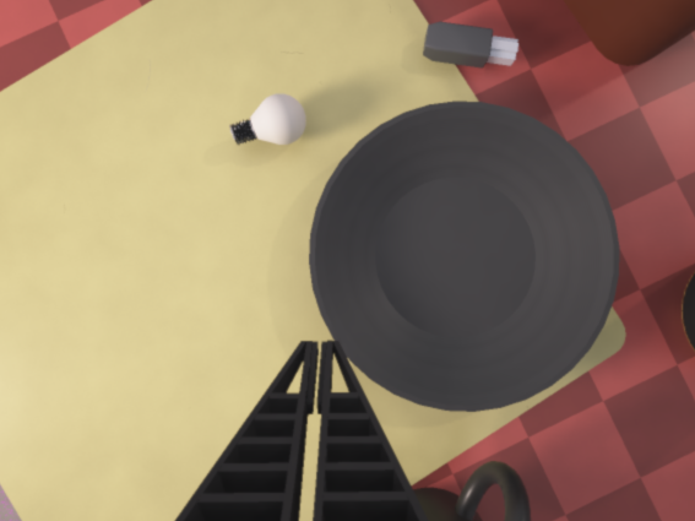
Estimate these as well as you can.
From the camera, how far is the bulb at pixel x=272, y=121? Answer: 22.2 cm
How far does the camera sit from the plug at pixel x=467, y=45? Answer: 23.3 cm
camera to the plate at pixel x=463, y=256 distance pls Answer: 23.6 cm
